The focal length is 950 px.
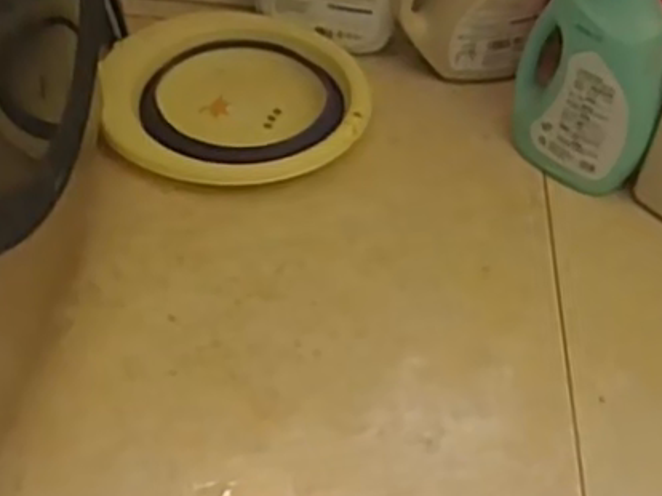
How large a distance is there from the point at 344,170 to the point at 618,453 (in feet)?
1.501

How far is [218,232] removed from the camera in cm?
103.9

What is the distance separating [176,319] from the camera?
3.094 feet

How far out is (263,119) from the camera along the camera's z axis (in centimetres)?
116.3

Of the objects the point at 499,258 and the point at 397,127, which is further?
the point at 397,127

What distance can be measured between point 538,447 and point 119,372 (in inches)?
15.62

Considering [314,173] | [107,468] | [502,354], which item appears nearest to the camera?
[107,468]

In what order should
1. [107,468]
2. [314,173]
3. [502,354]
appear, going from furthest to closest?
[314,173] → [502,354] → [107,468]

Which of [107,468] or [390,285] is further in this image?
[390,285]

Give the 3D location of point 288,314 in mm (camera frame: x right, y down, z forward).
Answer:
(-42, 68, 955)

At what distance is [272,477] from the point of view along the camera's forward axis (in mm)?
819

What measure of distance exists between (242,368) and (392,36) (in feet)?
1.813

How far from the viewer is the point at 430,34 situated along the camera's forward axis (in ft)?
3.932

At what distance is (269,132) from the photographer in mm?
1150

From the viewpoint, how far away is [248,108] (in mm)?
1171

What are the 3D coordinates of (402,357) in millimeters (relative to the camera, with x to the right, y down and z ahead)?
(71, 109, 932)

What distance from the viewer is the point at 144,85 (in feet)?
3.793

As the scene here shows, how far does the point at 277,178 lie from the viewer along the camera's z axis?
3.619 feet

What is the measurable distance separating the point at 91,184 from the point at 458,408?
18.28 inches

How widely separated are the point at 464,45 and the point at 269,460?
615mm

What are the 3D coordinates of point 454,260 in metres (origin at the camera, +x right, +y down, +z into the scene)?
(0.136, 0.014, 1.028)

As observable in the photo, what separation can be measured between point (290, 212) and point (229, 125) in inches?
6.03

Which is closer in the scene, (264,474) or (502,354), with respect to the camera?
(264,474)
